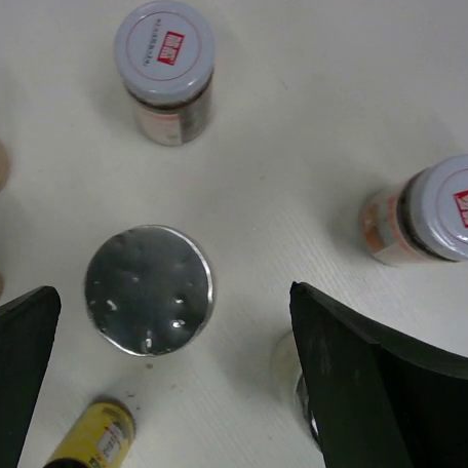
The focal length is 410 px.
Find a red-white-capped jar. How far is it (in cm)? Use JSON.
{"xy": [451, 215], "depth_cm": 22.5}
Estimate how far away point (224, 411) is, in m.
0.31
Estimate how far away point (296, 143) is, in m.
0.33
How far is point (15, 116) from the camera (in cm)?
33.9
